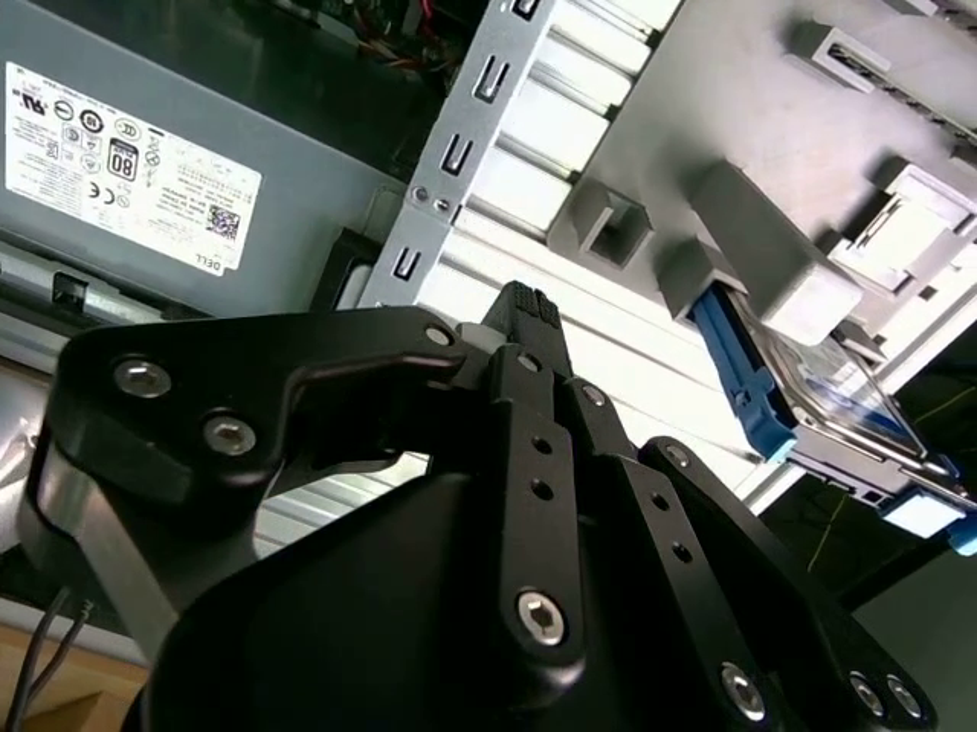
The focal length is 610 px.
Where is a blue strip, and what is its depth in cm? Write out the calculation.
Position in the image: (748, 385)
Edge pixels: (724, 386), (764, 366)
Span in pixels = √((764 − 724)² + (386 − 366)²) = 45 px
Physical span ≈ 1.9 cm
Distance = focal length × physical span / span in pixels = 610 × 1.9 / 45 = 25.8 cm
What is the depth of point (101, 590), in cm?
7.8
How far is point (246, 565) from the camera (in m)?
0.071
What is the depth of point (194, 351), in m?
0.081
